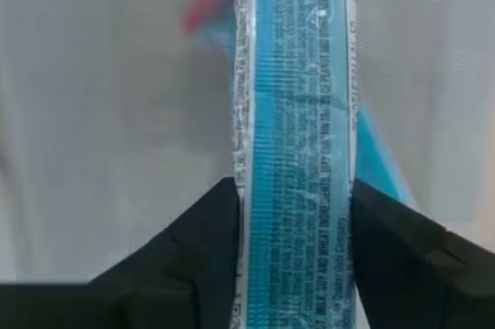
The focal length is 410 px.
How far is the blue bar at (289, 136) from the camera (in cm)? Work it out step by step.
True span ≈ 2.9 cm
Endpoints: (233, 136), (356, 136)
Apparent span = 356 − 233 = 123 px
Depth = focal length × true span / apparent span = 410 × 2.9 / 123 = 9.7 cm
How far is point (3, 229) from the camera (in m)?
0.15
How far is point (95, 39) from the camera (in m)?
0.14
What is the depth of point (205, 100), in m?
0.15
